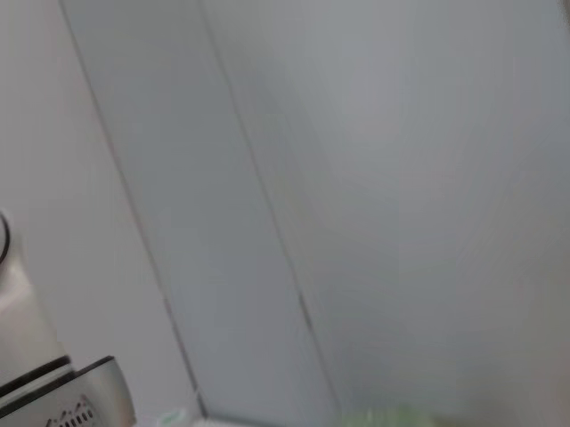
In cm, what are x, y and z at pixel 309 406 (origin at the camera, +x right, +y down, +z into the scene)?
(2.6, 26.7, 75.5)

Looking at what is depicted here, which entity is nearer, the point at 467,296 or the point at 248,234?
the point at 467,296

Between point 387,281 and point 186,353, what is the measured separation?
53.8cm

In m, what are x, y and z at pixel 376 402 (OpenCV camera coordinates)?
(0.103, 0.226, 0.653)

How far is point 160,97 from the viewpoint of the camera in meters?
0.819

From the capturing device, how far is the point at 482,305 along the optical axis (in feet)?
1.671

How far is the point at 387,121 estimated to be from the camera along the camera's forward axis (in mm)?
527

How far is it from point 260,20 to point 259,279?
0.345 m

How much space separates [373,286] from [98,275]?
54.4 cm

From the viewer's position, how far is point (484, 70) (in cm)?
44.5

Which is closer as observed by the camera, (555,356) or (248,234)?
(555,356)

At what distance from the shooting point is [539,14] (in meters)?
0.403

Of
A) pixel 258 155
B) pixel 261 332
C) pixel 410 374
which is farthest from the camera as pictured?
pixel 261 332

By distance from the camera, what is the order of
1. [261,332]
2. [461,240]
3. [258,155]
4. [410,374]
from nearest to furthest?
[461,240] → [410,374] → [258,155] → [261,332]

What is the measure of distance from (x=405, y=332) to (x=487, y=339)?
0.095 metres

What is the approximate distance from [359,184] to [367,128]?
0.205ft

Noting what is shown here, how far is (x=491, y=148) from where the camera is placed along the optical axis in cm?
45.9

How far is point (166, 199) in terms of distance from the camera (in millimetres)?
894

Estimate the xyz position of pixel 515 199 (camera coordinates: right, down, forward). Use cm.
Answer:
(18.9, -1.3, 45.7)

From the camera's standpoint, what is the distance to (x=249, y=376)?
0.851 meters

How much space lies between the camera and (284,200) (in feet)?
2.213

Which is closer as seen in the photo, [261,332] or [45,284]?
[261,332]

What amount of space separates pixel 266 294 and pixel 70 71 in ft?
1.808
